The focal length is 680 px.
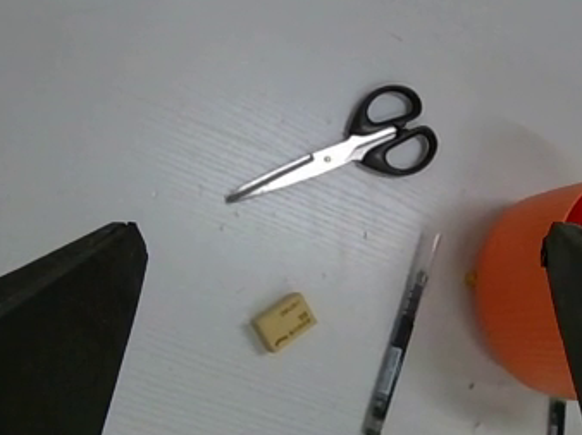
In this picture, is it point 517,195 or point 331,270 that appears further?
point 517,195

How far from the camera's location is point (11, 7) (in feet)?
1.23

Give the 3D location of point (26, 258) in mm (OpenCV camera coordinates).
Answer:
(-135, 20, 367)

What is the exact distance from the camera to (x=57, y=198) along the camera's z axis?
0.38 meters

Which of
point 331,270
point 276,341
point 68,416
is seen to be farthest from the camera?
point 331,270

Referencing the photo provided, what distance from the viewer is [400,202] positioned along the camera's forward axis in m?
0.46

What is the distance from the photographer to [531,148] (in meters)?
0.52

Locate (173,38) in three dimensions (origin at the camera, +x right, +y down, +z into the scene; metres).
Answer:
(-0.070, -0.108, 0.410)

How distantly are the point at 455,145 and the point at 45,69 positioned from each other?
27.7cm

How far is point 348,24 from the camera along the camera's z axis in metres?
0.46

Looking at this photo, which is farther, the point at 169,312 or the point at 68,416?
the point at 169,312

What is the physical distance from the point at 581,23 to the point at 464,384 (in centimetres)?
32.9

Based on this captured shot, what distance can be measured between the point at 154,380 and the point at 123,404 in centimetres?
1.9

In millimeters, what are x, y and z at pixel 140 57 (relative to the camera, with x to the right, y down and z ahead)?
(-87, -94, 401)

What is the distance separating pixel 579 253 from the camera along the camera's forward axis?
0.407 feet

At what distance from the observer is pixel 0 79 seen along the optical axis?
0.37 meters

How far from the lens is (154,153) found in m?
0.40

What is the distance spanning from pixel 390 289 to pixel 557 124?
21.2cm

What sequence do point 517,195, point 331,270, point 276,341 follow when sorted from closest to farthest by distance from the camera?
point 276,341
point 331,270
point 517,195

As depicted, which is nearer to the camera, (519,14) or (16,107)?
(16,107)

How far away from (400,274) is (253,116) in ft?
0.47

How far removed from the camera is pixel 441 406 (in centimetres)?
45.5

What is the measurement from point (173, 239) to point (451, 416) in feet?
0.73
